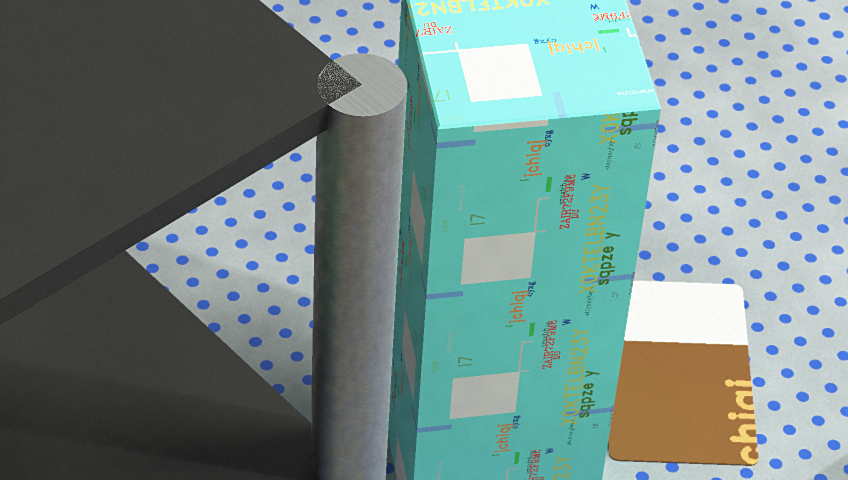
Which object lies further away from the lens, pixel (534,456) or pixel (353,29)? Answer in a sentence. It would be pixel (353,29).
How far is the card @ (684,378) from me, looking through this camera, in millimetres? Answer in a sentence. The camera is 949 mm from the card @ (684,378).
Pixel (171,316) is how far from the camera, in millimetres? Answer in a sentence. It's about 756 mm away.
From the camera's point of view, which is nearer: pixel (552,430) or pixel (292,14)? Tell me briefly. Going with pixel (552,430).
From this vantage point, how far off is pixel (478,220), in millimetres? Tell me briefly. Somewhere near 775 mm.
